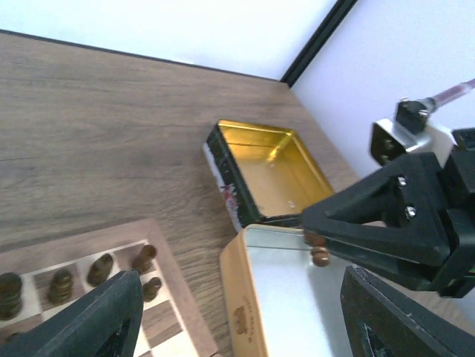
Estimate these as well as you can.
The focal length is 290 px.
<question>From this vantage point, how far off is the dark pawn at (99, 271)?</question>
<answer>It's roughly 21.9 cm from the lens.</answer>
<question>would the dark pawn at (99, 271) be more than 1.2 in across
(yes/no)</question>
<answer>no</answer>
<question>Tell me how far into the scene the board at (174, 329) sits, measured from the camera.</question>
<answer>Around 24.9 cm.</answer>
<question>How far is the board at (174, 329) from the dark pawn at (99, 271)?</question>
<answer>About 8.2 cm.</answer>
